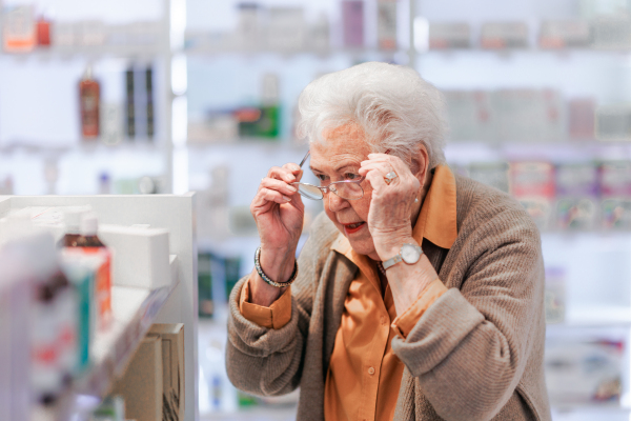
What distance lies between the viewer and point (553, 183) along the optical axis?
2.69 metres

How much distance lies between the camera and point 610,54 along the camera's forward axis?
103 inches

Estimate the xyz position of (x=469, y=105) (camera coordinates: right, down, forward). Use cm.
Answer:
(75, -51, 268)

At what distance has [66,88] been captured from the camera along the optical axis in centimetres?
303

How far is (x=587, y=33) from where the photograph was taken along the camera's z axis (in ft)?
8.66

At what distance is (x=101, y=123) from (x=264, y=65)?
86 centimetres

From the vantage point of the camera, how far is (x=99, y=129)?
2.65 metres

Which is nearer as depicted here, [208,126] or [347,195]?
[347,195]

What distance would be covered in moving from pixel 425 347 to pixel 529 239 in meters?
0.35

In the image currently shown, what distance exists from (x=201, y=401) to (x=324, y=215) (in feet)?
5.52

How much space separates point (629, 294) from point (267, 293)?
238 centimetres

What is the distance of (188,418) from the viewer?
1215 mm

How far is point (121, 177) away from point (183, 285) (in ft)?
6.15

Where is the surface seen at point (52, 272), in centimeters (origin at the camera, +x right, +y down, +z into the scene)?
(-22, 5, 47)

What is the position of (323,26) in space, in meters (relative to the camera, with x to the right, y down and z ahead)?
(0.04, -0.87, 2.64)

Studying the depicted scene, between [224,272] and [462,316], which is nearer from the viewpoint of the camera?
[462,316]

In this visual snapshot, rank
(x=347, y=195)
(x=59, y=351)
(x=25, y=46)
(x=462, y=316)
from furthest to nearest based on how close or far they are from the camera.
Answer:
(x=25, y=46)
(x=347, y=195)
(x=462, y=316)
(x=59, y=351)

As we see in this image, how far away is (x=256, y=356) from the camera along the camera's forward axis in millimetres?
1333

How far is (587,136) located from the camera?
2.69 m

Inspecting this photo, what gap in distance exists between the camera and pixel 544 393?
129cm

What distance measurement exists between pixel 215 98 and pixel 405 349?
230cm

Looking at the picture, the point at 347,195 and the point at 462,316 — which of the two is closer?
the point at 462,316

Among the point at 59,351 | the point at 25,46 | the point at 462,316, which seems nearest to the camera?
the point at 59,351
